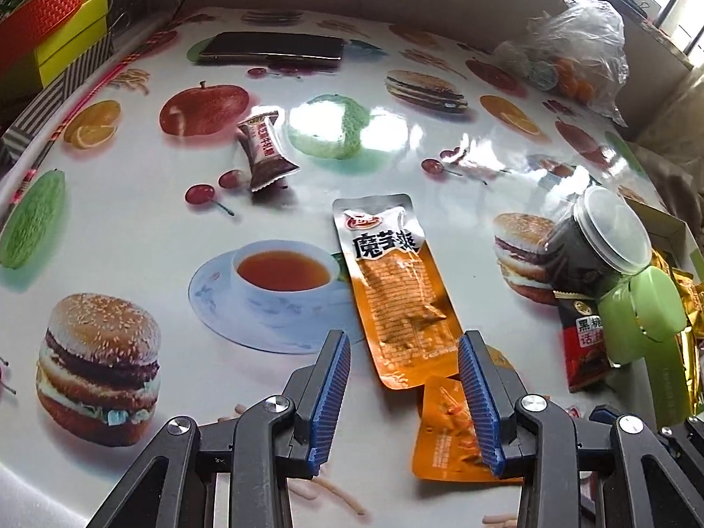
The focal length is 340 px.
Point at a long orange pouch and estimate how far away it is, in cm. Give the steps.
Location: (397, 286)
Edge pixels: (355, 300), (439, 274)
Apparent span = sqrt((439 - 355)^2 + (300 - 274)^2) = 88 px
Physical span ≈ 5.1 cm
Distance from the camera = focal length * physical span / apparent span = 340 * 5.1 / 88 = 19.7 cm
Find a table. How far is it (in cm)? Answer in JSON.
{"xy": [130, 227], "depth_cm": 16.0}
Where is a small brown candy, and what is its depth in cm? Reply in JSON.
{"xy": [266, 150], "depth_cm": 19.9}
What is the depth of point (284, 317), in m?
0.16
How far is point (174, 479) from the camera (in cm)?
4.8
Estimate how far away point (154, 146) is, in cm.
19.6
